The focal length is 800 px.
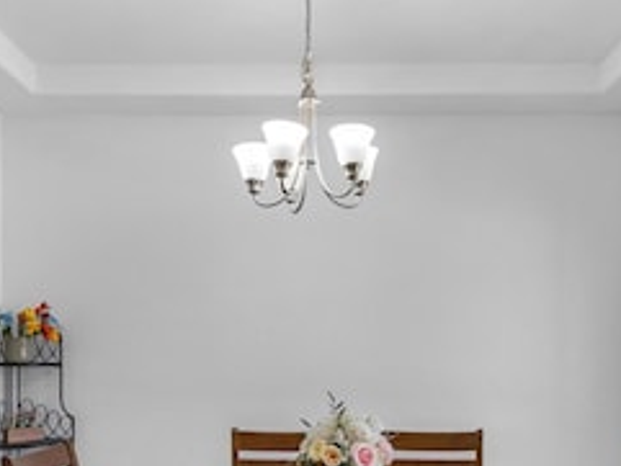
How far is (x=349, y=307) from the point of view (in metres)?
3.87

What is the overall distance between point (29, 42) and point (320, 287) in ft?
5.38

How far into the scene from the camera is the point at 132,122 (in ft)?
13.1

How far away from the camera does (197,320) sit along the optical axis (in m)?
3.87

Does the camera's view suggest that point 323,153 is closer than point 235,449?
No

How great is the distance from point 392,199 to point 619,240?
1.11 m

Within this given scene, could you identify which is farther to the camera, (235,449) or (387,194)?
(387,194)

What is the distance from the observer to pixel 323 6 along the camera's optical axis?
311cm

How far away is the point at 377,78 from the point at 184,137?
977 mm

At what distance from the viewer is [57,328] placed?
3.81 metres

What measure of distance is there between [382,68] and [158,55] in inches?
38.3

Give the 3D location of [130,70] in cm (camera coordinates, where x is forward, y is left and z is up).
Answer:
(373, 80, 70)

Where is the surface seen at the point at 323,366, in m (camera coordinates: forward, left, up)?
(3.82, -0.06, -0.65)

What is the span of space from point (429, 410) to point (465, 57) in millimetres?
1600

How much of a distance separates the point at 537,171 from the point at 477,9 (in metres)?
1.08

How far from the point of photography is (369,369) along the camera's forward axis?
12.5 feet

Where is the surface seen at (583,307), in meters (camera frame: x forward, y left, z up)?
(3.85, -1.32, -0.37)

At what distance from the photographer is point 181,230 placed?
12.9 ft

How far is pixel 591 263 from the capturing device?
388 centimetres

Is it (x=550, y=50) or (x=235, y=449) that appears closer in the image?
(x=235, y=449)

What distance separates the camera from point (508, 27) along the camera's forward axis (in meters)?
3.30
